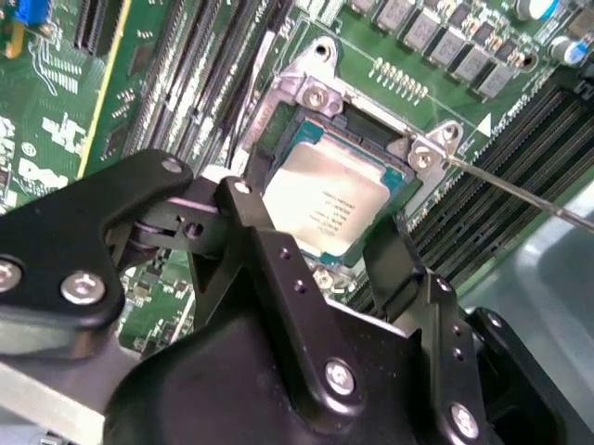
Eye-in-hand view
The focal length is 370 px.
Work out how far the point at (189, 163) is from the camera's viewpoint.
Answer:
approximately 14.4 centimeters
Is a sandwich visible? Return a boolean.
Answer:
false
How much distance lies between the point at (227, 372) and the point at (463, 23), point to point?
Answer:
approximately 12.1 centimeters
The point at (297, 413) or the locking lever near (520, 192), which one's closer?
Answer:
the point at (297, 413)
